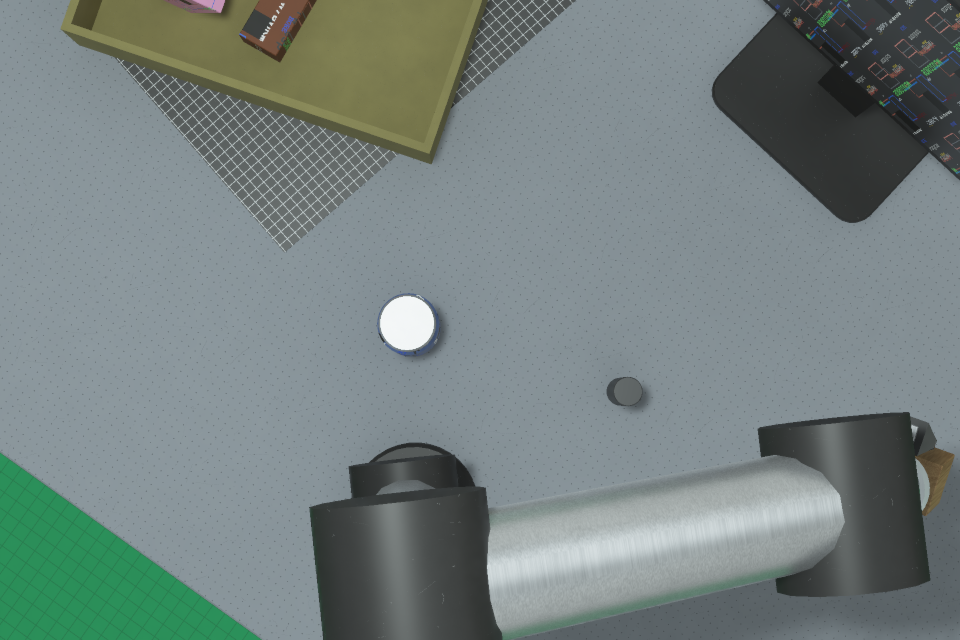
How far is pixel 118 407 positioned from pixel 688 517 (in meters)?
0.89

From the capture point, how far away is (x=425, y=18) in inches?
66.99

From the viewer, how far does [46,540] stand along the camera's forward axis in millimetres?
2430

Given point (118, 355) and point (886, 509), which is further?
point (118, 355)

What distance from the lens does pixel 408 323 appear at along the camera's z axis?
1589mm

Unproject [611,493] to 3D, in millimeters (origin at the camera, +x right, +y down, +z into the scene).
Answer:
(79, 105, 959)

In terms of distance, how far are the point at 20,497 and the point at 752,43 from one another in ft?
4.47

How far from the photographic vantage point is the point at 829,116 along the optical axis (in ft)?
5.54

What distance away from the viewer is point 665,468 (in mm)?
1681

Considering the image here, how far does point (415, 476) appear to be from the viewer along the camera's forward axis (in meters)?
1.46

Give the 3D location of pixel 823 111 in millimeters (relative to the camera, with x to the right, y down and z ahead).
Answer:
(365, -222, 1689)

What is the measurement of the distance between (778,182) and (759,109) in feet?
0.26

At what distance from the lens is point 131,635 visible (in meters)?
2.42

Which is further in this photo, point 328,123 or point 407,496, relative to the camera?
point 328,123

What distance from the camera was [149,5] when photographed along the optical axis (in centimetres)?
170.2

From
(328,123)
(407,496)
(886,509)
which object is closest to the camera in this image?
(407,496)

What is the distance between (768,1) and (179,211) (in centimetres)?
65.0
